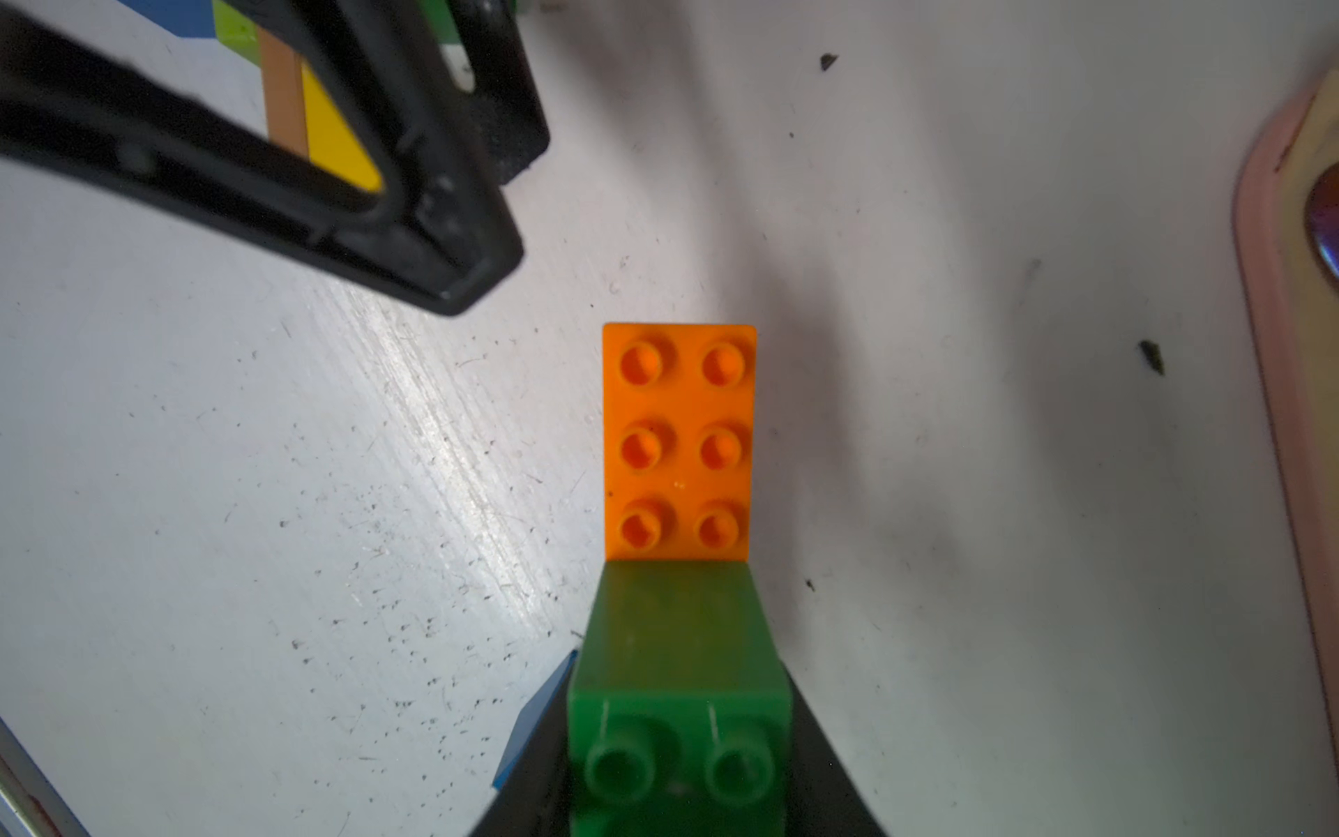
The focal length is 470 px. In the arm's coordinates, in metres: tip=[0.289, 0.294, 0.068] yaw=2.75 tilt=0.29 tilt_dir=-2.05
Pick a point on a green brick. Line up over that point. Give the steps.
Green brick: at (681, 652)
Going straight down, the gripper lands at: (673, 681)
Offset right in the picture ≈ 0.000 m
Offset up in the picture ≈ 0.022 m
Picture right, in the arm's axes = (cos(yaw), sin(yaw)) = (cos(2.75), sin(2.75)) = (-0.924, 0.382)
Picture up, in the arm's axes = (-sin(yaw), cos(yaw)) = (-0.382, -0.924)
Move = offset right × picture right + offset up × picture up = 0.000 × (-0.924, 0.382) + 0.022 × (-0.382, -0.924) = (-0.008, -0.020) m
Goal = tip + move = (0.289, 0.294) + (-0.008, -0.020) = (0.281, 0.274) m
Distance to move = √((-0.008)² + (-0.020)²) = 0.022 m
Lined up already (within 0.02 m)? 0.022 ≥ 0.02, so no
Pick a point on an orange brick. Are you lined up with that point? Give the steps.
Orange brick: at (679, 443)
Going straight down, the gripper lands at: (673, 681)
Offset right in the picture ≈ 0.001 m
Offset up in the picture ≈ 0.046 m
Picture right, in the arm's axes = (cos(yaw), sin(yaw)) = (cos(2.75), sin(2.75)) = (-0.924, 0.382)
Picture up, in the arm's axes = (-sin(yaw), cos(yaw)) = (-0.382, -0.924)
Move = offset right × picture right + offset up × picture up = 0.001 × (-0.924, 0.382) + 0.046 × (-0.382, -0.924) = (-0.018, -0.042) m
Goal = tip + move = (0.289, 0.294) + (-0.018, -0.042) = (0.271, 0.252) m
Distance to move = √((-0.018)² + (-0.042)²) = 0.046 m
Lined up (within 0.02 m)? 0.046 ≥ 0.02, so no
